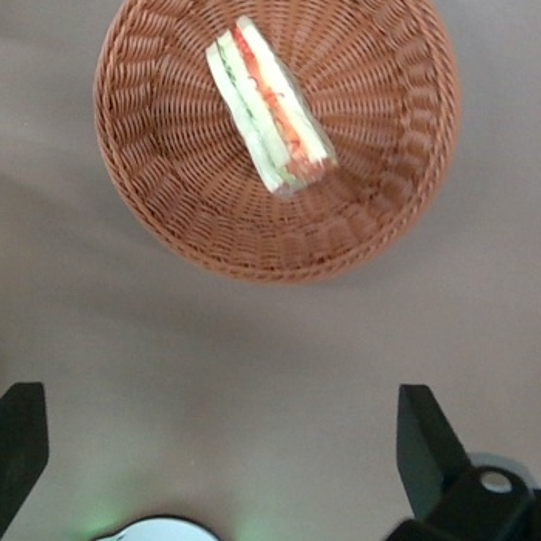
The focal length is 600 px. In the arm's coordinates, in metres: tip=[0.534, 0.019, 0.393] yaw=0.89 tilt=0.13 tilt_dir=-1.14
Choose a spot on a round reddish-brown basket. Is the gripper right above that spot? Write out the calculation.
Round reddish-brown basket: at (351, 23)
Going straight down, the gripper lands at: (273, 169)
Error right in the image ≈ 0.062 m
Error up in the image ≈ 0.099 m
Image right, in the arm's axes = (cos(yaw), sin(yaw)) = (cos(0.89), sin(0.89)) = (0.629, 0.777)
Image up, in the arm's axes = (-sin(yaw), cos(yaw)) = (-0.777, 0.629)
Move = error right * image right + error up * image up = 0.062 * (0.629, 0.777) + 0.099 * (-0.777, 0.629) = (-0.038, 0.110) m
Goal = tip + move = (0.534, 0.019) + (-0.038, 0.110) = (0.496, 0.129) m
Length of the move = sqrt((-0.038)^2 + 0.110^2) = 0.116 m
Lined up (within 0.02 m)? 0.116 >= 0.02, so no
